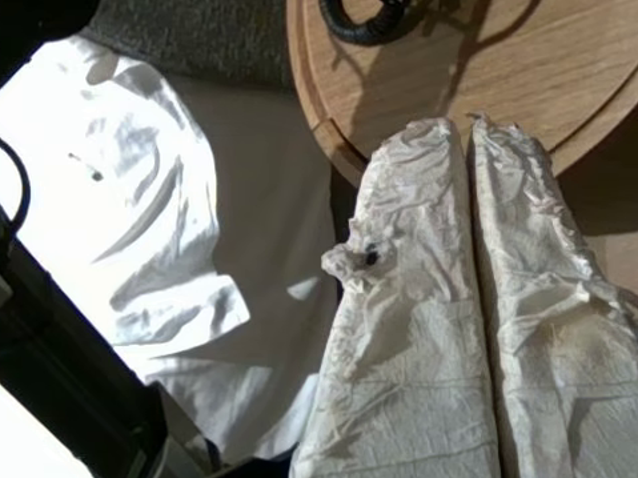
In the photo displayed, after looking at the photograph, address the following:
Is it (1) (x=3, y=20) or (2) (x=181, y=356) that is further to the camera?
(2) (x=181, y=356)

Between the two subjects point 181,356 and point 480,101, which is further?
point 181,356

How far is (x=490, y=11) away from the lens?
514 mm

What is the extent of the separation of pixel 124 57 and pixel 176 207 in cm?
16.6

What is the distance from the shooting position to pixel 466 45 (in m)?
0.528

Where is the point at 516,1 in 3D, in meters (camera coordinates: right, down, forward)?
(0.116, -0.141, 0.496)

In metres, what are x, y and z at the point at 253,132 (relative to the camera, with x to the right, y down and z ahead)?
(-0.079, -0.126, 1.015)

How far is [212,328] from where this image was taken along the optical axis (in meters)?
0.902

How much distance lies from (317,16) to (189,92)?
1.071ft

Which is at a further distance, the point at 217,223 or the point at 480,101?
the point at 217,223

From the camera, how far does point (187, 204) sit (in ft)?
3.056

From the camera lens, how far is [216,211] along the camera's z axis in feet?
3.082

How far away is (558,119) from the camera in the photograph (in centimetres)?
45.9

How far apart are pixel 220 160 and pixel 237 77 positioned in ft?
0.319

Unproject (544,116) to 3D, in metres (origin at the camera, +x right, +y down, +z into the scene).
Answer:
(0.125, -0.069, 0.470)

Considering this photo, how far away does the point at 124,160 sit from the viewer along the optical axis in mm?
936

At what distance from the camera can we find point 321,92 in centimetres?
66.1

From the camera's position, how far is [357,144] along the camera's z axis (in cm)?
62.3

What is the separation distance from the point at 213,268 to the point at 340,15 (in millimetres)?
392

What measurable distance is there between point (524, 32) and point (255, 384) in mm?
597

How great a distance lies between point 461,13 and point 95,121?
0.506 metres
